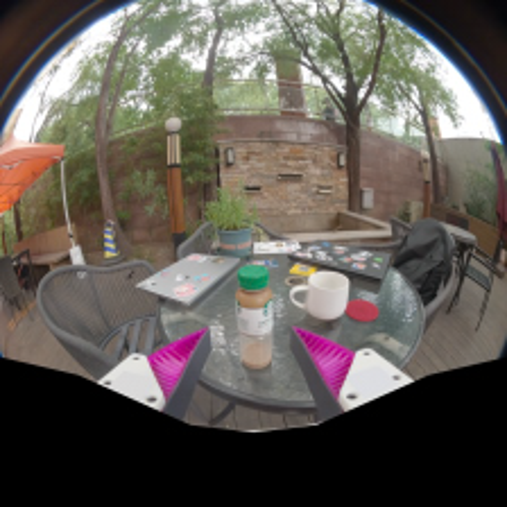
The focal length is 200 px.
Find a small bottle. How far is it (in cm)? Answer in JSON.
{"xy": [254, 297], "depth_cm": 23.8}
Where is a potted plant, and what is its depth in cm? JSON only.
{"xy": [234, 218], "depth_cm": 73.8}
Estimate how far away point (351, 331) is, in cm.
35.0
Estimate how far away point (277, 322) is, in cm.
40.8
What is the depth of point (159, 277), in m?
0.577
